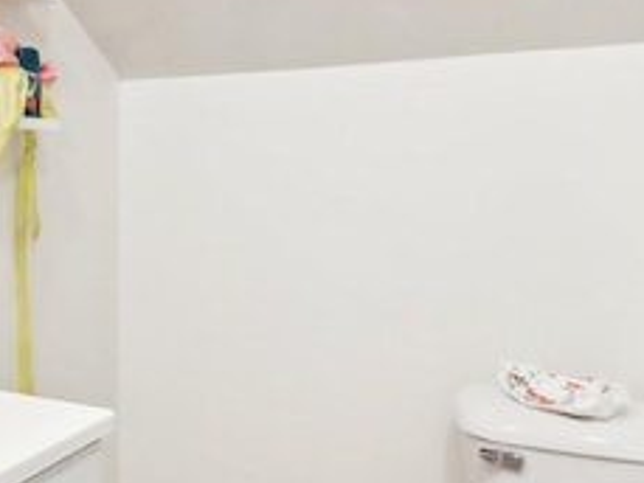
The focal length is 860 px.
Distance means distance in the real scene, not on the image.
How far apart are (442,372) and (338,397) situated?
23cm

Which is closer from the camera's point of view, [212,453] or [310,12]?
[310,12]

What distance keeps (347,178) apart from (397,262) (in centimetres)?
20

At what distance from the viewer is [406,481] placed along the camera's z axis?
1.87 metres

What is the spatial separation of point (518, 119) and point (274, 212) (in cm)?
54

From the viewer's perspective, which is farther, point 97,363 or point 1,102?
point 97,363

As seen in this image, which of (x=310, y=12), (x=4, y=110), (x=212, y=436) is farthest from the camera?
(x=212, y=436)

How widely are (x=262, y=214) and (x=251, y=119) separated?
212mm

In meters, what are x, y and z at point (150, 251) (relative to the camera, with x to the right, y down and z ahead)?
(-0.41, 0.02, 2.01)

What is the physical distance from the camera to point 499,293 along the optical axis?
5.82 feet

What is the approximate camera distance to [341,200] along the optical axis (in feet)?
6.07

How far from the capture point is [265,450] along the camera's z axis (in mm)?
1977

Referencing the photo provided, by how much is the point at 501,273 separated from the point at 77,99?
95 centimetres

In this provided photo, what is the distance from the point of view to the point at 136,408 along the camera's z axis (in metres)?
2.06

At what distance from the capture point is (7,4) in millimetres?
1573

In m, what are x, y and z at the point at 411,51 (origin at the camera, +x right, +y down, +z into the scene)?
(0.17, -0.38, 1.76)

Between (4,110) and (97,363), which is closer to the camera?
(4,110)

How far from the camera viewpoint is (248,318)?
195 centimetres

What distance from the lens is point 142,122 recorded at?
197 cm

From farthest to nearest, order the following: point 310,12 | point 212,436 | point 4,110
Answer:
point 212,436
point 310,12
point 4,110

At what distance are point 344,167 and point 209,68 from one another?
0.37m

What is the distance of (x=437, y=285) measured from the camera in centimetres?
181

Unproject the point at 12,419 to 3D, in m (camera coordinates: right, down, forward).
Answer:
(-0.39, 0.22, 1.05)
